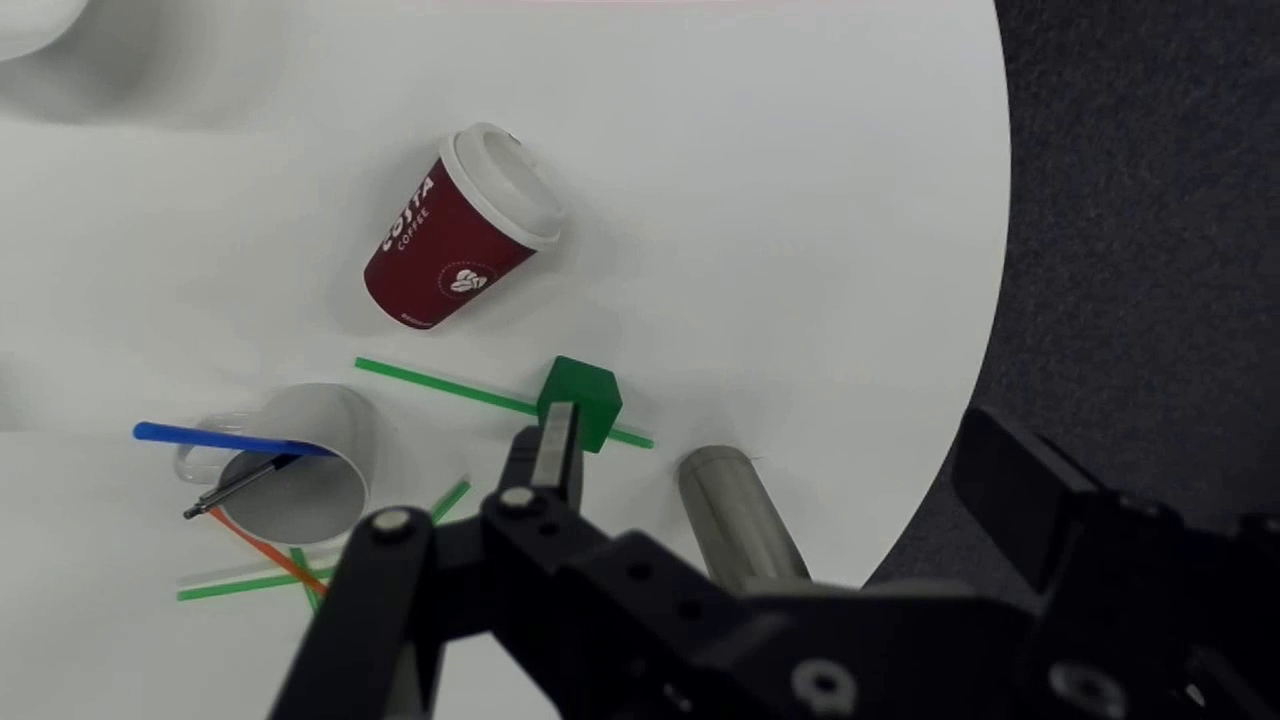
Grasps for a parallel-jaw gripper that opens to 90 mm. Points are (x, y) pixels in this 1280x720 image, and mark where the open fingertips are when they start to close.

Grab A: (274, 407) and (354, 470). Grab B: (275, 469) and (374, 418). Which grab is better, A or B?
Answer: B

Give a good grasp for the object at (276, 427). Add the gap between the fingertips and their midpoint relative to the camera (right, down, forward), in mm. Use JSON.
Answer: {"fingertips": [[280, 471], [391, 421]], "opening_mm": 85, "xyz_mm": [-201, 60, 468]}

